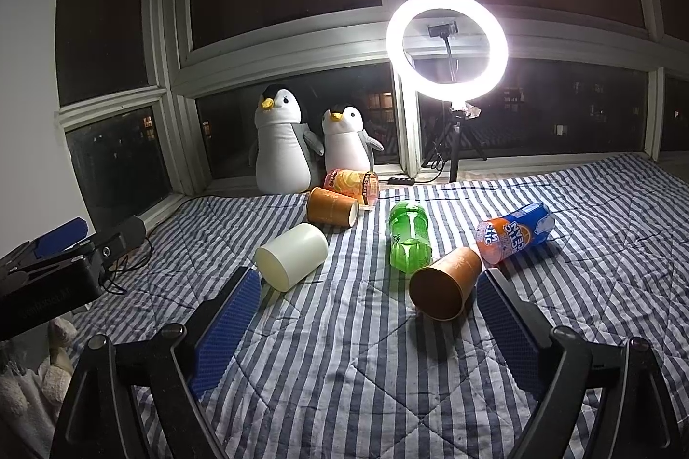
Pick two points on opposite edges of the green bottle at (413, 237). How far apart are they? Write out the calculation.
True span ~ 5.6 cm
Opposite edges: (390, 238), (429, 237)
Span in pixels = sqrt((429 - 390)**2 + (238 - 237)**2) = 39 px
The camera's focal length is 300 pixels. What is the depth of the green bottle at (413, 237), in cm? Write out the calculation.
Distance = focal length * true span / span in pixels = 300 * 5.6 / 39 = 43.1 cm
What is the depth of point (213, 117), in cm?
86.0
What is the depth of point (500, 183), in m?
0.65
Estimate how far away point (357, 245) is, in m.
0.50
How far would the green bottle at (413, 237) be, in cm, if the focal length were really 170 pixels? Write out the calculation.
Distance = focal length * true span / span in pixels = 170 * 5.6 / 39 = 24.4 cm
